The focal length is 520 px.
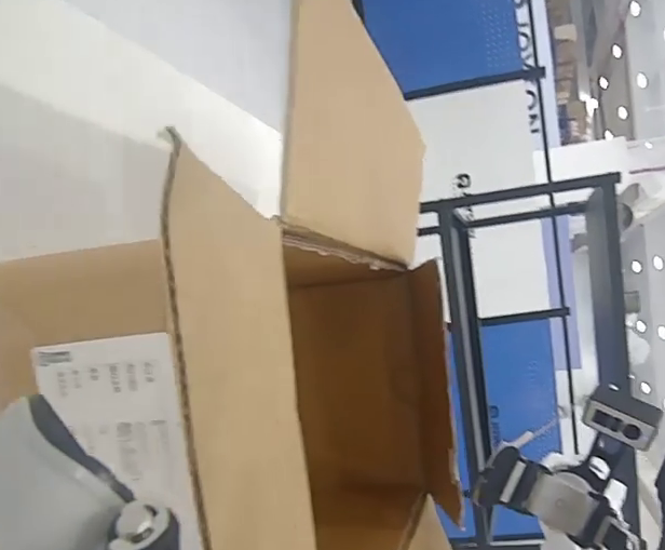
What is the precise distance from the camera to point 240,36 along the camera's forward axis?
2163 millimetres

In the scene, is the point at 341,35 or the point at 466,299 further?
the point at 466,299

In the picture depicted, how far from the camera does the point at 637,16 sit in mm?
4970

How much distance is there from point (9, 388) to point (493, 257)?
3051 millimetres

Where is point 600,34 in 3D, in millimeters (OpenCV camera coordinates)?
(2478, -2272, 4841)

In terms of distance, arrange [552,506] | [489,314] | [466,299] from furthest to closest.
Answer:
[489,314]
[466,299]
[552,506]

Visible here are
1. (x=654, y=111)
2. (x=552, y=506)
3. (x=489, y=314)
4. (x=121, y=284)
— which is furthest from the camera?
(x=654, y=111)

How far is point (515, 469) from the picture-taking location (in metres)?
0.41

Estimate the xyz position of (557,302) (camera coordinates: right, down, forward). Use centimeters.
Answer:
(136.2, 14.0, 301.7)

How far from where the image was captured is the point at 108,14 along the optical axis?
1494 mm

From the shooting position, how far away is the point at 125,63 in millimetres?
418

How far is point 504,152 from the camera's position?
312.6 centimetres

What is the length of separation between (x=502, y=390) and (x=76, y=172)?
3040 mm

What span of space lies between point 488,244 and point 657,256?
12.407 feet

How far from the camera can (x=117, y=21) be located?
1525 millimetres

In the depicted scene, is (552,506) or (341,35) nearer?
(341,35)

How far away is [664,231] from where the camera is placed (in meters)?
5.58

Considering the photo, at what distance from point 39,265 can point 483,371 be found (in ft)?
4.18

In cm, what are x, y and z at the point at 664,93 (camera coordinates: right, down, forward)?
(321.7, -183.1, 488.1)

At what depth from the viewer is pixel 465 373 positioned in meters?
1.08

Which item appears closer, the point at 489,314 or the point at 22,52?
the point at 22,52

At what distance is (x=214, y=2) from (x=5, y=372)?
199.8 centimetres

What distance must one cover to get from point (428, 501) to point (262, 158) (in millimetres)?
396
